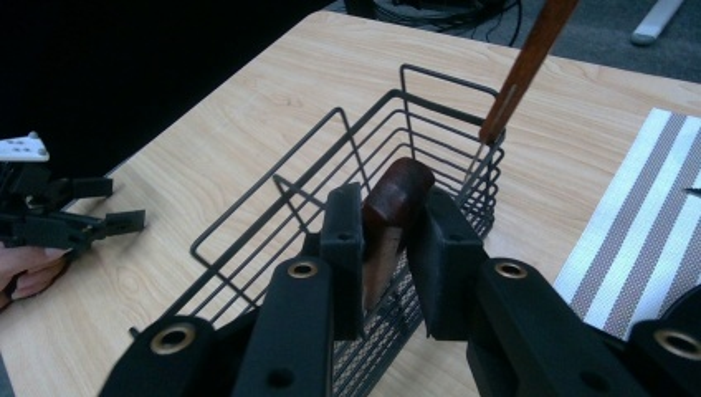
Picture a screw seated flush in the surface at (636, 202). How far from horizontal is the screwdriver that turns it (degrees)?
90°
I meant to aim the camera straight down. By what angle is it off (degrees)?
39°
